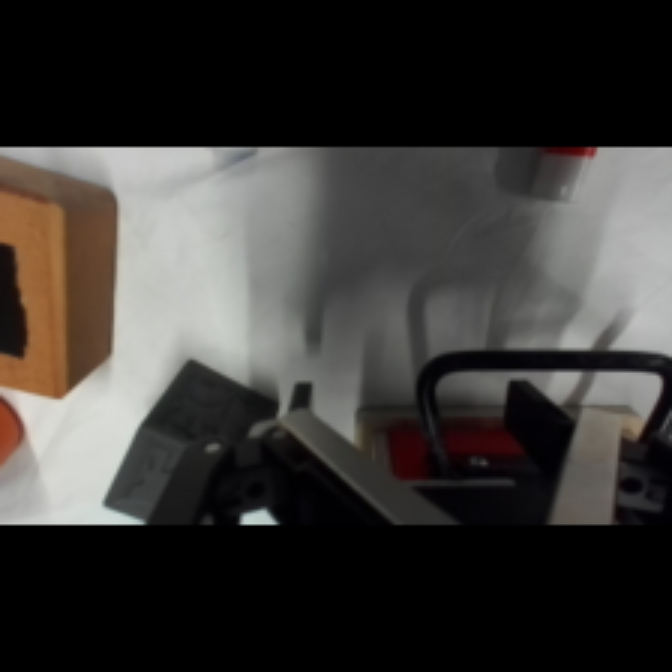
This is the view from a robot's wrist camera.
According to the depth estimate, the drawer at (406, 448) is nineteen centimetres from the camera.
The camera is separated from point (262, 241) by seventeen centimetres.
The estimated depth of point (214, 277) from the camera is eighteen centimetres.
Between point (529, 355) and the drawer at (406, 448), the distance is eight centimetres.
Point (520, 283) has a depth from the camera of seventeen centimetres.
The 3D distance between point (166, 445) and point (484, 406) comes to sixteen centimetres.
